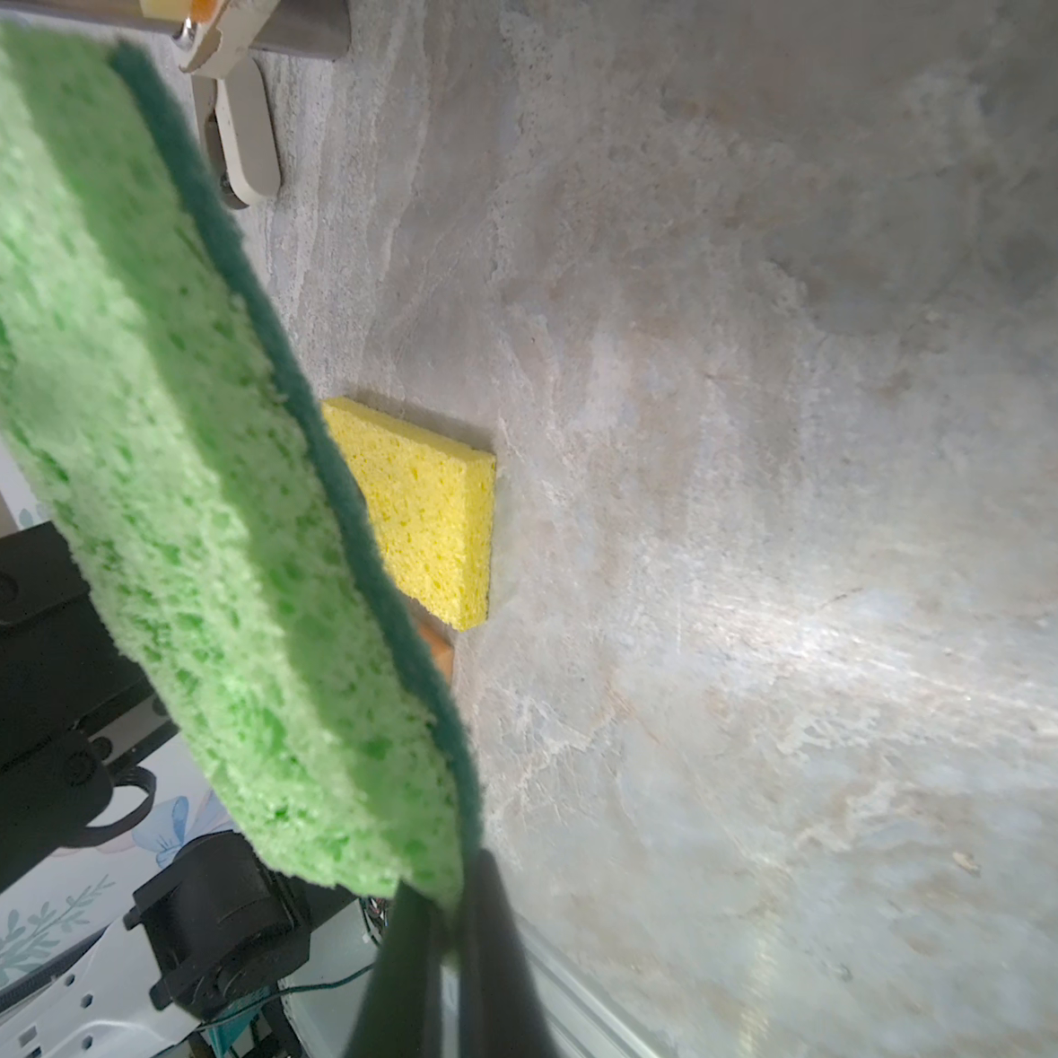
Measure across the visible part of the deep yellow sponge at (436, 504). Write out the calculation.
Actual span ≈ 9.2 cm
Opposite edges: (402, 421), (483, 618)
Span in pixels = √((483 − 402)² + (618 − 421)²) = 213 px
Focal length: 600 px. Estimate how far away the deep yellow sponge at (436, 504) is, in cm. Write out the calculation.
Depth = focal length × actual span / span in pixels = 600 × 9.2 / 213 = 25.9 cm
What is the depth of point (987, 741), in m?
0.144
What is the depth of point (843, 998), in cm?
19.1
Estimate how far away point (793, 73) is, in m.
0.140
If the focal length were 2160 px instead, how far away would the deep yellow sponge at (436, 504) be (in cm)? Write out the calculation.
Depth = focal length × actual span / span in pixels = 2160 × 9.2 / 213 = 93.3 cm
